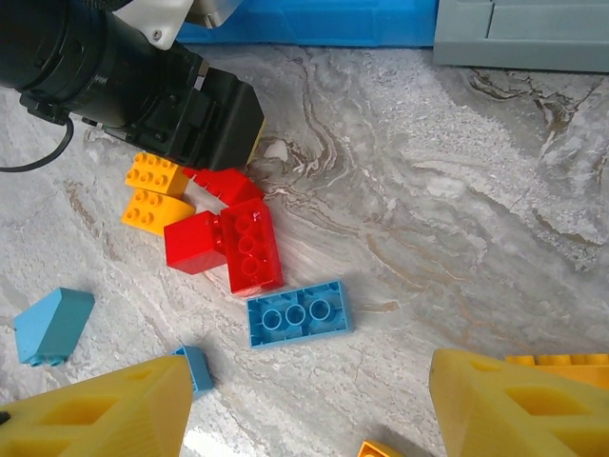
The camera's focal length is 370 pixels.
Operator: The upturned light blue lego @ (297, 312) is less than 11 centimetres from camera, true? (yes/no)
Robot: No.
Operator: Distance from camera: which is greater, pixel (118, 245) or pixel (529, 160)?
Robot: Pixel (118, 245).
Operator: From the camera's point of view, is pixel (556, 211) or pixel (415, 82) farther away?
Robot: Pixel (415, 82).
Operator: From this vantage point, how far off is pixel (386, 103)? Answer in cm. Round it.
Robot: 29 centimetres.
